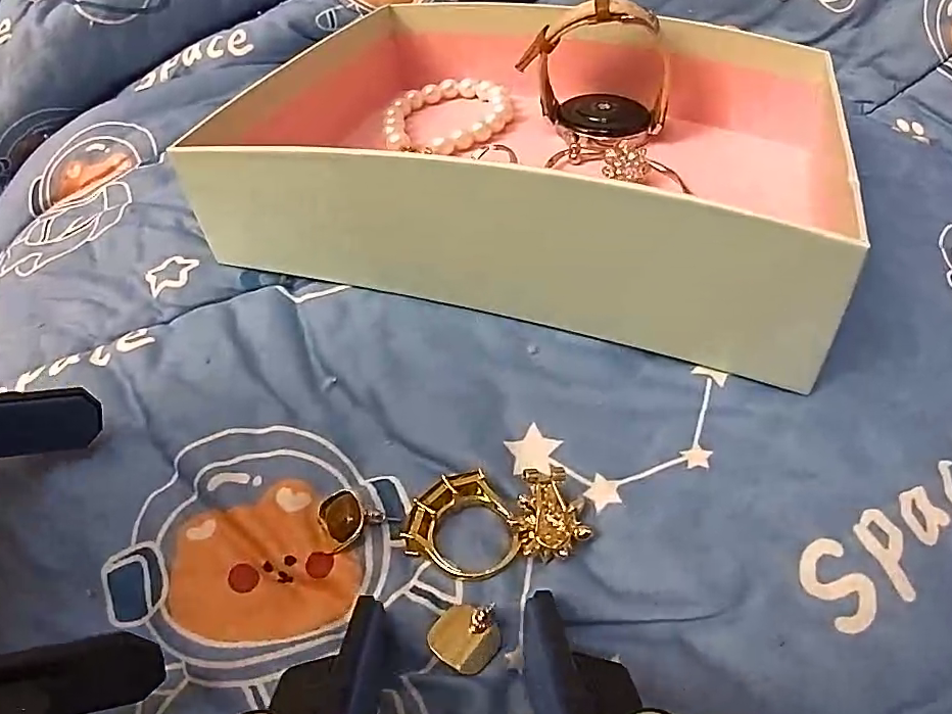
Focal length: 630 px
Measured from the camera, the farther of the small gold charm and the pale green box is the pale green box.
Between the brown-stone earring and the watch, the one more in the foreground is the brown-stone earring.
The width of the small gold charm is 0.014 m.
